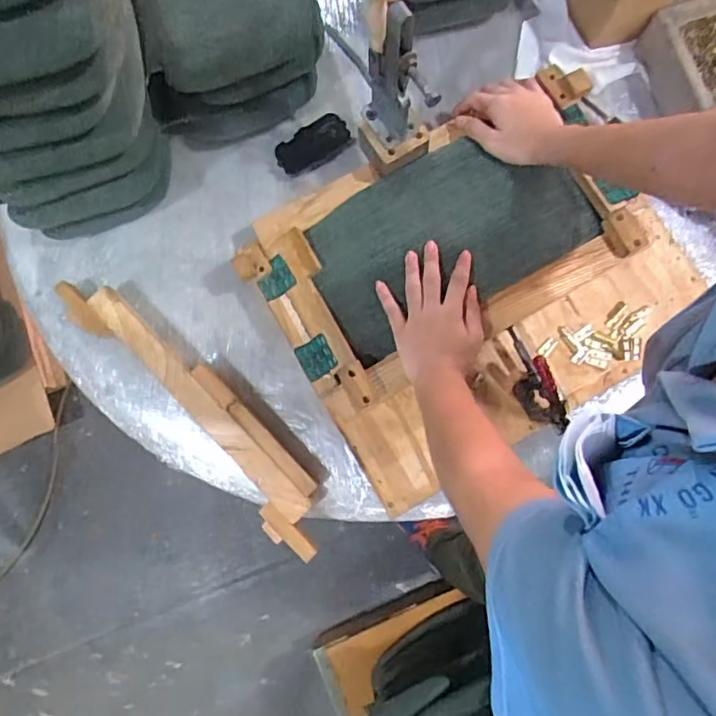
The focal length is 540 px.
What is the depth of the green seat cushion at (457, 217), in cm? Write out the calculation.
Edge pixels: (329, 308), (568, 171)
True span ≈ 35.8 cm
Span in pixels = sqrt((568 - 329)^2 + (308 - 171)^2) = 275 px
Distance from the camera = focal length * true span / span in pixels = 540 * 35.8 / 275 = 70.3 cm
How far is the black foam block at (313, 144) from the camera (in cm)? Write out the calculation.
Edge pixels: (277, 164), (346, 126)
True span ≈ 11.5 cm
Span in pixels = sqrt((346 - 277)^2 + (164 - 126)^2) = 79 px
Distance from the camera = focal length * true span / span in pixels = 540 * 11.5 / 79 = 78.6 cm
